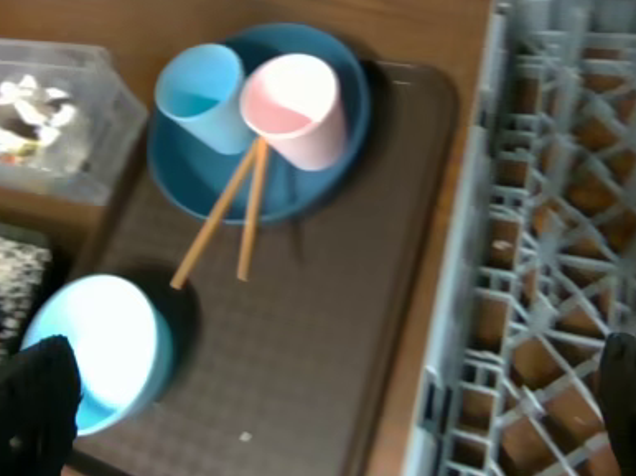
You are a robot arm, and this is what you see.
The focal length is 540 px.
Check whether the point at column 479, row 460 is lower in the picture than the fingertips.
Yes.
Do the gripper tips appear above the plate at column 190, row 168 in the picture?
No.
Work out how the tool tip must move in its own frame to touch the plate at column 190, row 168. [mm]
It's 131 millimeters to the left, 126 millimeters down and 392 millimeters forward.
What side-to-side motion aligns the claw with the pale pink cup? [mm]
30 millimeters to the left, more or less.
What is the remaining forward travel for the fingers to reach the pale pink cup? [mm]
The pale pink cup is 358 millimeters ahead.
